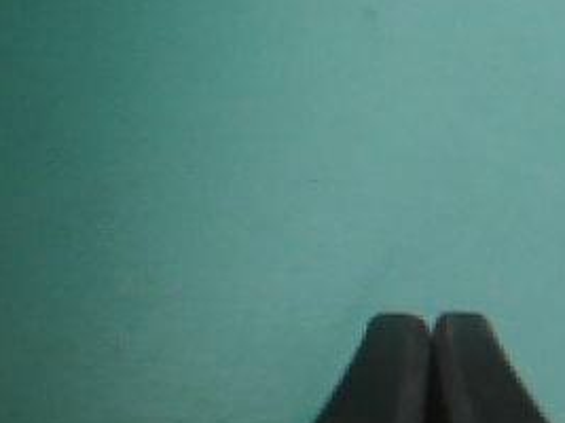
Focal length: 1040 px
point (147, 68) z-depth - 38 centimetres
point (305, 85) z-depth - 37 centimetres
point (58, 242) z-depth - 36 centimetres
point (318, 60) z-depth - 37 centimetres
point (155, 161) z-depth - 37 centimetres
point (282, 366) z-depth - 35 centimetres
